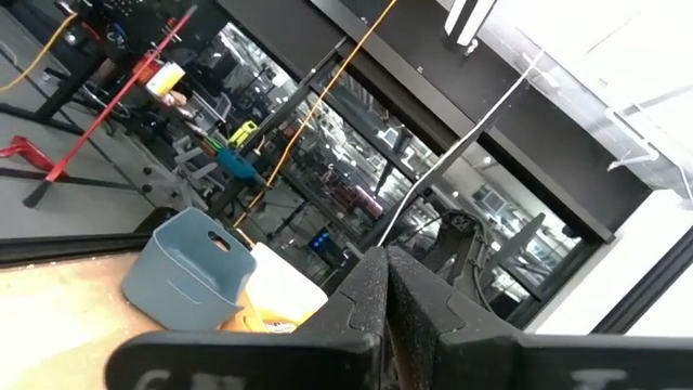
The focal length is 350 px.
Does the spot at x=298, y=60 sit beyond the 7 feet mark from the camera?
yes
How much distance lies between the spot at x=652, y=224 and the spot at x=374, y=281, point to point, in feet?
13.5 feet
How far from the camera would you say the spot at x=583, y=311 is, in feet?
10.1 feet
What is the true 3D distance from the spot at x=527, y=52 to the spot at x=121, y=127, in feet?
12.9 feet
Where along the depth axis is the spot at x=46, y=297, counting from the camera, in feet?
1.1 feet
